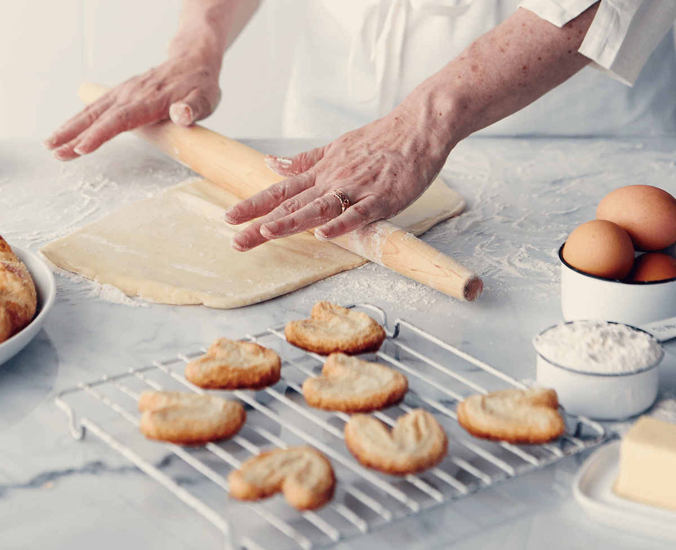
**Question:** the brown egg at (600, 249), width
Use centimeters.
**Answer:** Best guess: 4.0 centimeters.

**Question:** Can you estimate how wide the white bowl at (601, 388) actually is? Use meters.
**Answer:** Somewhere near 0.077 meters.

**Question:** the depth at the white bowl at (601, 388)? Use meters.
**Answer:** It's about 0.644 meters away.

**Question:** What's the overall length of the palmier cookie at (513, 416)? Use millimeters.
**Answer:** I make the palmier cookie at (513, 416) about 64 millimeters.

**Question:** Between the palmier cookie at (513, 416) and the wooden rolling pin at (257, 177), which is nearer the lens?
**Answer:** Going with the palmier cookie.

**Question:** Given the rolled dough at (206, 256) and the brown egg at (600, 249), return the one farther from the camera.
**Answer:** I think the rolled dough.

